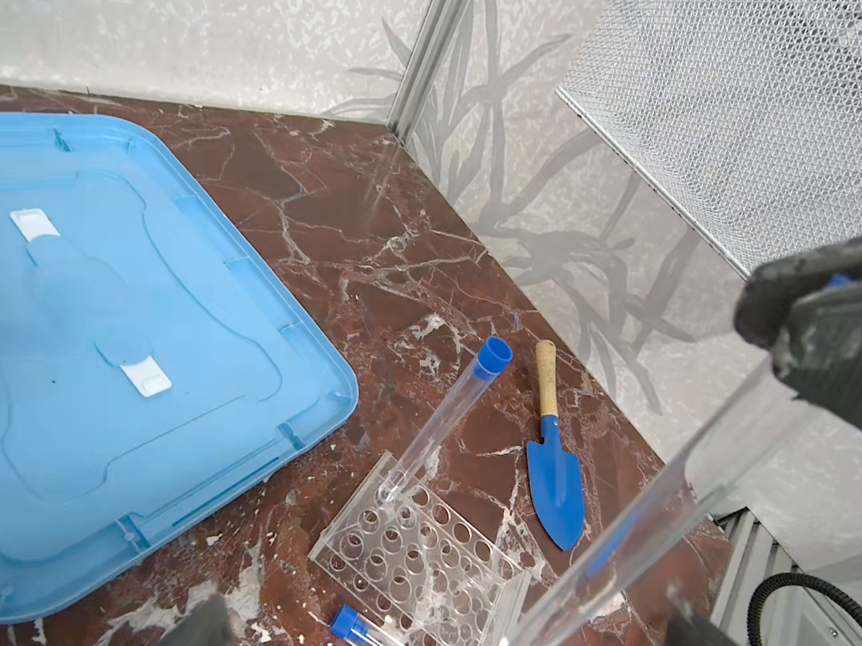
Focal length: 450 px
In a nearest-first ordering of the lid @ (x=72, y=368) and the pale handle by distance from the camera, would placing the pale handle first be correct or wrong?
Wrong.

To lose sight of the lid as quickly as possible by panning, which way should the camera go, left or right?
Right.

If the image is turned a quarter turn clockwise, does the pale handle end up lower or higher than the lid?
Lower.

Would it be a mistake to say the pale handle is farther from the camera than the lid?
No.

